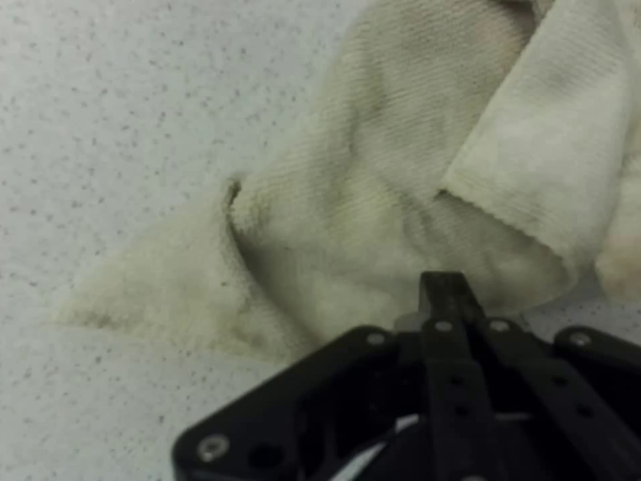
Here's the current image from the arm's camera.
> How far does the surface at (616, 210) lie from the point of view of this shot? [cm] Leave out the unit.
17.3
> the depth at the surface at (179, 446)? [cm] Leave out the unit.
8.7
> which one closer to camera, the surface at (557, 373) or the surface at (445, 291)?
surface at (557, 373)
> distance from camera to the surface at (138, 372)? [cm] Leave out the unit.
19.8
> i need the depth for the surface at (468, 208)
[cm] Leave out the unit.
17.7
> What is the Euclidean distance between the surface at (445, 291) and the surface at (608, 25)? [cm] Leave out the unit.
10.9
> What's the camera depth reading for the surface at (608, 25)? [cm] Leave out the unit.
16.2
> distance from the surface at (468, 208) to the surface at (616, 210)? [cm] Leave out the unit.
5.4
